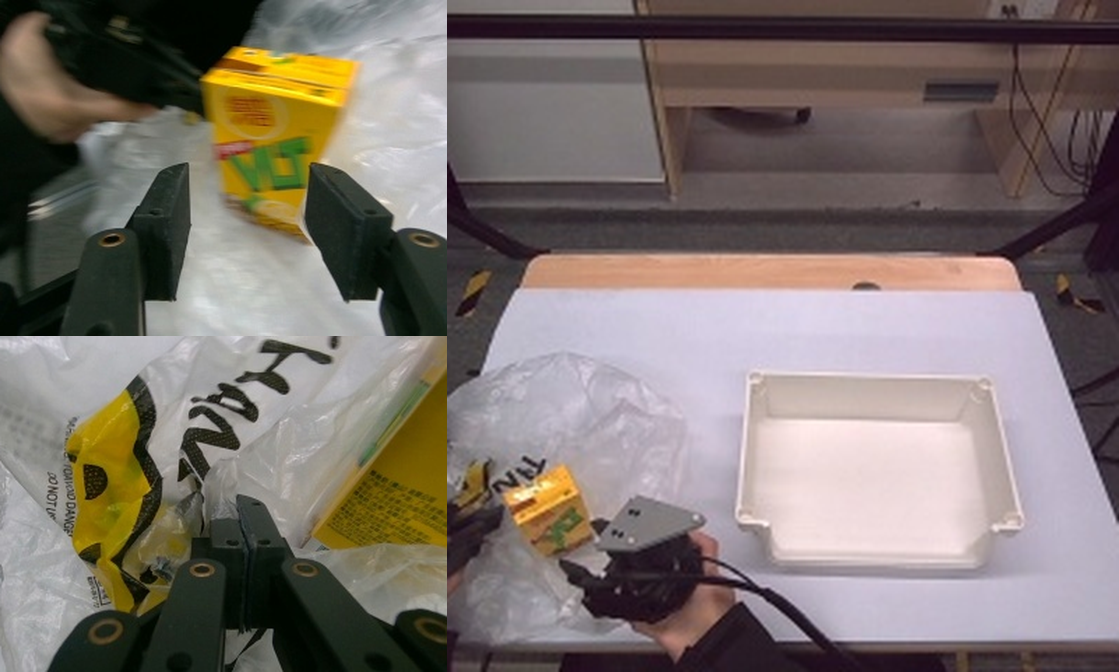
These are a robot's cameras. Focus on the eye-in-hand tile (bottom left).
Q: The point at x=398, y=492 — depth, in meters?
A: The point at x=398, y=492 sits about 0.081 meters away.
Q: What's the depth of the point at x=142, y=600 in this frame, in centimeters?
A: 10.2 centimeters.
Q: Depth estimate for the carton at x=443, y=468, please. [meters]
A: Approximately 0.071 meters.
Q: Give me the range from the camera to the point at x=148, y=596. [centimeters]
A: About 10.1 centimeters.
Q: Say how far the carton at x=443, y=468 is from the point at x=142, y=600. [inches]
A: It's about 3.6 inches.
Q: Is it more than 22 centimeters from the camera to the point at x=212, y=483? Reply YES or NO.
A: NO
